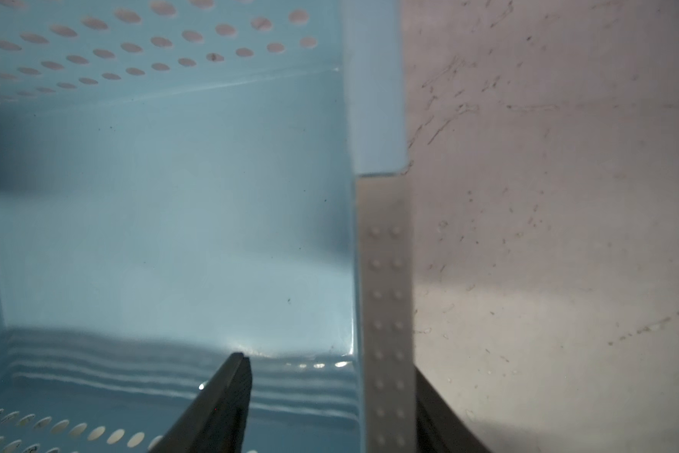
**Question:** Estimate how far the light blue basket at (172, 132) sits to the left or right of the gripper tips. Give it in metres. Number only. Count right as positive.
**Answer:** -0.085

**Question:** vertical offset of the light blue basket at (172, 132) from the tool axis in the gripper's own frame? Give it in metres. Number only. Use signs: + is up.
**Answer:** 0.062

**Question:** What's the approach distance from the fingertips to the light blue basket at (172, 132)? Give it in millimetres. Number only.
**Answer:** 93

